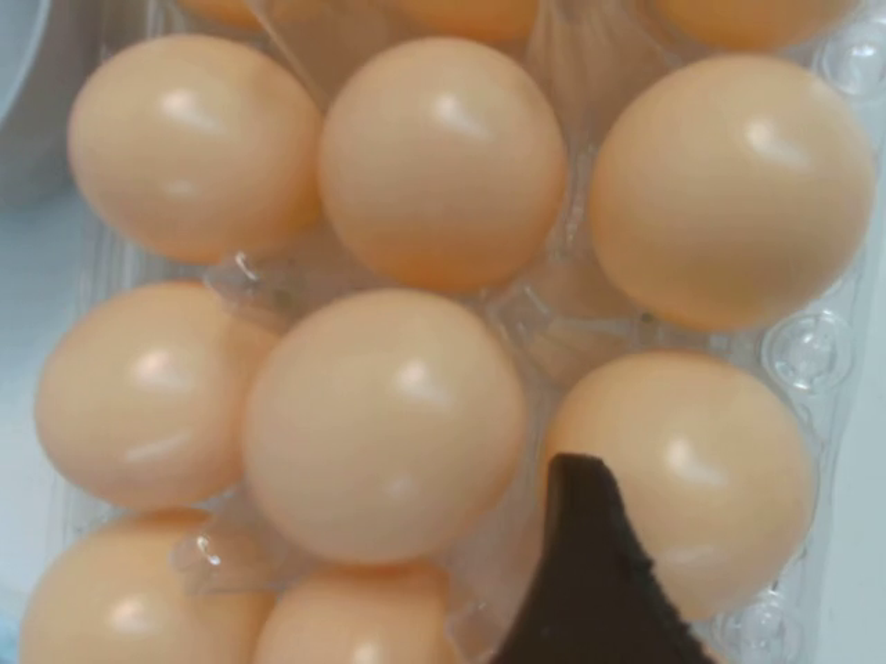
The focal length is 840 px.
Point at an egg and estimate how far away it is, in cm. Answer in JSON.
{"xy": [734, 183], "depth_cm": 12.8}
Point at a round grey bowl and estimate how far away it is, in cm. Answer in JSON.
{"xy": [35, 162], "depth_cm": 18.5}
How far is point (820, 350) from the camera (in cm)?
17.2
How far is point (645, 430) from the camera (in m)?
0.133
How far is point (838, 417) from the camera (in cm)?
17.6
